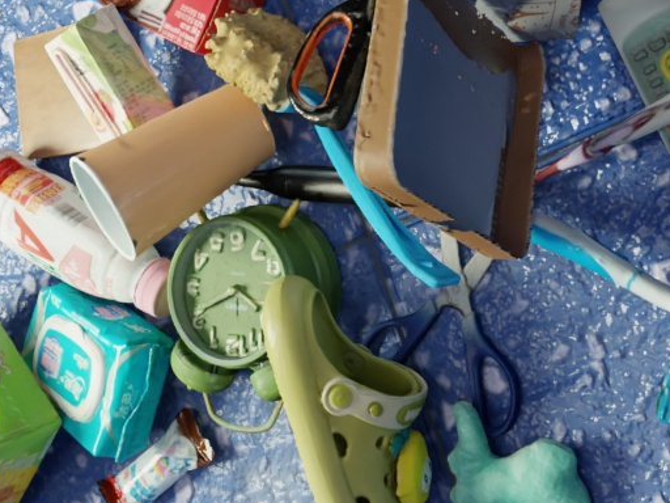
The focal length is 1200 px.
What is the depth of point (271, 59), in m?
0.737
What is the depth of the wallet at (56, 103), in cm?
93.8
